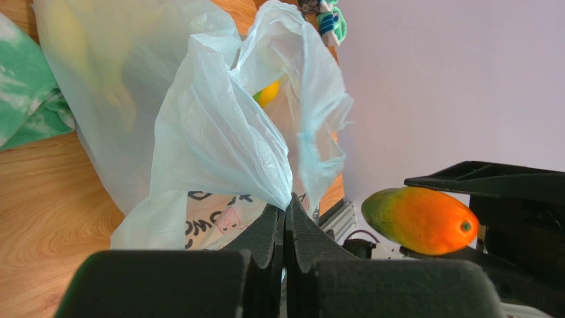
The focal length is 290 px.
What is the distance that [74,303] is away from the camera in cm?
3.0

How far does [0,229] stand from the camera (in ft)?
0.76

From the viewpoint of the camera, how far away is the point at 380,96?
33.18 inches

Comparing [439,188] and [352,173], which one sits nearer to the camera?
[439,188]

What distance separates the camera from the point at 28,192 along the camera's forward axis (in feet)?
0.81

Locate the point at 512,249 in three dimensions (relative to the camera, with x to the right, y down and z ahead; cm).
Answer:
(19.0, 7.4, 23.8)

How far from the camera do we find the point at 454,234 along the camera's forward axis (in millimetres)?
211

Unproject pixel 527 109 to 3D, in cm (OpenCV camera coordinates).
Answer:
(58.8, -12.8, 69.2)

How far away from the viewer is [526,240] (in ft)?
0.75

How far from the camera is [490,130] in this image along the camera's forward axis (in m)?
0.74

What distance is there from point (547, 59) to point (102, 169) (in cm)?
90.0

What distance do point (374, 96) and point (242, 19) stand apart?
1.572 ft

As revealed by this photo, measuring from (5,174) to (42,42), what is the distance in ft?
0.37

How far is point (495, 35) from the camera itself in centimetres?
68.8

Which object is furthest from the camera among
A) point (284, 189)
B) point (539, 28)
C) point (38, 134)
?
point (539, 28)

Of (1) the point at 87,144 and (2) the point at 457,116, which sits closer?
(1) the point at 87,144

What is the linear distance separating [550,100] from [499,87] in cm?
10.6

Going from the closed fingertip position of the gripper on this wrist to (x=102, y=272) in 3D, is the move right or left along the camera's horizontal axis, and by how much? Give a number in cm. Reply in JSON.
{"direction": "left", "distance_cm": 2.0}

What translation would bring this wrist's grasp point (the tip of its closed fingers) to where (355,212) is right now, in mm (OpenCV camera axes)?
(239, 156, 835)

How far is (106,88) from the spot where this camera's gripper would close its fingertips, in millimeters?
206

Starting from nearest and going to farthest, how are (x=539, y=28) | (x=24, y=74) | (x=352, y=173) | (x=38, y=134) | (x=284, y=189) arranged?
(x=284, y=189) < (x=24, y=74) < (x=38, y=134) < (x=539, y=28) < (x=352, y=173)

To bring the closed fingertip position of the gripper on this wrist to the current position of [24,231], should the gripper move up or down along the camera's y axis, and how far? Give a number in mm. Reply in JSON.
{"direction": "down", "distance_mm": 41}

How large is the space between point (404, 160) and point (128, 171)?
766 millimetres

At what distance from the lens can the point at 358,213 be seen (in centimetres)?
97.9

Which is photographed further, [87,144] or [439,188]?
[87,144]

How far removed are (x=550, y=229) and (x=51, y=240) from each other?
0.42m

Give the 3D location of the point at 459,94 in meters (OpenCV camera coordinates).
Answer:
(0.458, -0.179, 0.753)
